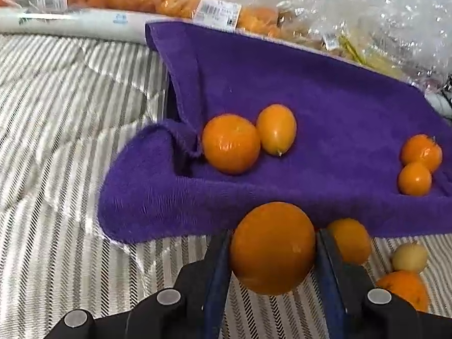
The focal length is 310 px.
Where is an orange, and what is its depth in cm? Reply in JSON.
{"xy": [273, 241], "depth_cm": 10.4}
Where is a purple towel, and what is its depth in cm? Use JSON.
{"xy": [355, 115], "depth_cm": 34.3}
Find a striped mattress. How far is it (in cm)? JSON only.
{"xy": [49, 101], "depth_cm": 20.7}
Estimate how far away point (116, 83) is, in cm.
25.1
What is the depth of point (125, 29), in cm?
28.2
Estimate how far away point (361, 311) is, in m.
0.072
